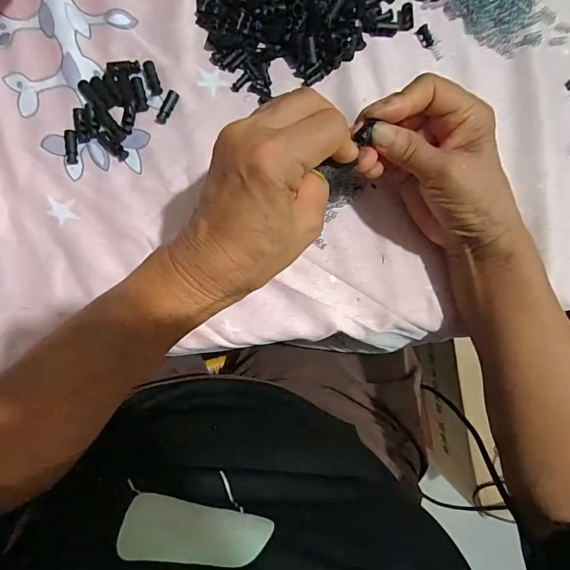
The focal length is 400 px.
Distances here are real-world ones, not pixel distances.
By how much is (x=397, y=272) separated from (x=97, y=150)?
0.256 m

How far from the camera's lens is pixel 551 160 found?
0.323 metres

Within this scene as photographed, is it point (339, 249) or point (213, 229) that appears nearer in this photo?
point (213, 229)

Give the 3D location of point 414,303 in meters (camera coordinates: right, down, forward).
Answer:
(0.104, 0.015, 0.317)

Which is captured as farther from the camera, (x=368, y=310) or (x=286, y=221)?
(x=368, y=310)

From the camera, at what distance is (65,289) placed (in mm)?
308

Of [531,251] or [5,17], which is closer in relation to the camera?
[531,251]

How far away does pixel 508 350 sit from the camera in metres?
0.279

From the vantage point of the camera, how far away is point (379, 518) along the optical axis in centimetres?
26.2

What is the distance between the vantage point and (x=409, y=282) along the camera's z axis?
318 millimetres

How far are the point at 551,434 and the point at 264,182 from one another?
9.95 inches

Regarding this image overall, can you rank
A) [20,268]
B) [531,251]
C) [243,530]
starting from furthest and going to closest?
[20,268] → [531,251] → [243,530]

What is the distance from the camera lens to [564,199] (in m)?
0.320

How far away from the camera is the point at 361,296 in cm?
31.7

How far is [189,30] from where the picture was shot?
31.6 centimetres

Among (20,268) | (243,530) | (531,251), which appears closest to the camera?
(243,530)

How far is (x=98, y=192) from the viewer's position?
0.312 m

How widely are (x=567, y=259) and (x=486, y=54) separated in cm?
18.2

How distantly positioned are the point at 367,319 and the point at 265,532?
0.553 ft

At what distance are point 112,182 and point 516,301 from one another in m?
0.310

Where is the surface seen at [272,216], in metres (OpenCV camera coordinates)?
(-0.006, -0.035, 0.202)

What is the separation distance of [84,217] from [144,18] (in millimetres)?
166

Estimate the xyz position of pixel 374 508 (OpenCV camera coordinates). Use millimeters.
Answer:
(62, 154, 272)
